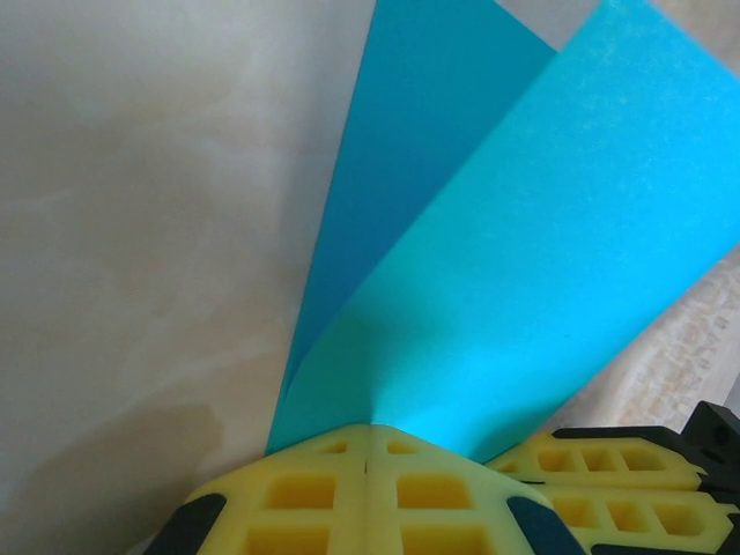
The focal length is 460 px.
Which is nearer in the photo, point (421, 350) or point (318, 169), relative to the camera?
point (318, 169)

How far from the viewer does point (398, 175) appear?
0.220ft

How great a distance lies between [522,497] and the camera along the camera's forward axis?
63 mm

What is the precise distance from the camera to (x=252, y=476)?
6.9 cm

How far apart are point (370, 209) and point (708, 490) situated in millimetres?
123

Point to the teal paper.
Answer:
[520, 266]

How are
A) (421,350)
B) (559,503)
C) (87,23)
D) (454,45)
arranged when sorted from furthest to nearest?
(559,503), (421,350), (454,45), (87,23)

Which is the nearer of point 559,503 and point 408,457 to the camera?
point 408,457

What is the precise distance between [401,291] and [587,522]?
0.285 feet

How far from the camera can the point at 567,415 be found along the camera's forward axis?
0.565 feet

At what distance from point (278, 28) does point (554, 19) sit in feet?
0.189

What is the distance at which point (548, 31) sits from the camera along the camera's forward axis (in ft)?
0.273

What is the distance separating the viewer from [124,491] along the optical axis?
0.063 m

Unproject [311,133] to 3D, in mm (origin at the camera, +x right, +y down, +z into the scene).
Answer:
(-7, -20, 61)

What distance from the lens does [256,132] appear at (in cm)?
5.6

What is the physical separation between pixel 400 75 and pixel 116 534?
0.077 metres

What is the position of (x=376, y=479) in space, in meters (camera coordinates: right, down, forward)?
(0.002, 0.030, 0.068)

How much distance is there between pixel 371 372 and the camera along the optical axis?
8.3 cm
